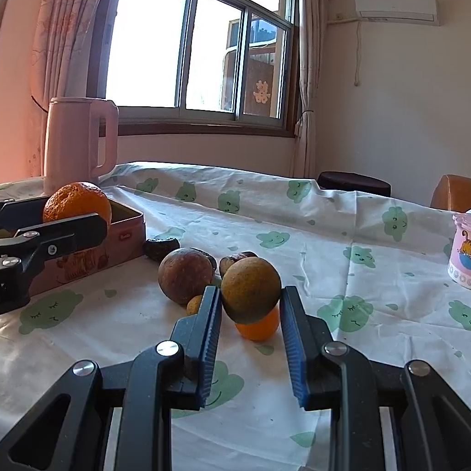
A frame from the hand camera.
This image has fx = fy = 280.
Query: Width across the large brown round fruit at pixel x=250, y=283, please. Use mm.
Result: Roughly 27 millimeters.
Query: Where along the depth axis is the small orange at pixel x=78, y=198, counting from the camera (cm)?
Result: Maybe 14.2 centimeters.
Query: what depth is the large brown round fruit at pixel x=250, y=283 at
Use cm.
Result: Approximately 11.2 centimeters.
